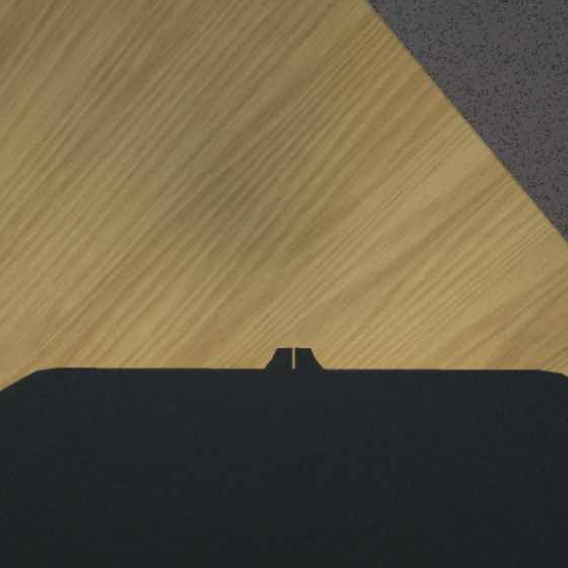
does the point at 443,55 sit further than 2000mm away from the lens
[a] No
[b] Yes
a
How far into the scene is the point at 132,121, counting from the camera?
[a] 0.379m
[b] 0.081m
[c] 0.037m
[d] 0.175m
d
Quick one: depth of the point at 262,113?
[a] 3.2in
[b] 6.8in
b
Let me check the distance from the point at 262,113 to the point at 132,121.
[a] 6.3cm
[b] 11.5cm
a
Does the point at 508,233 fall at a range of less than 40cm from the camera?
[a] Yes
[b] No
a
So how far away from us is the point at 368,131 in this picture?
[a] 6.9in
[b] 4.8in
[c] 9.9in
a
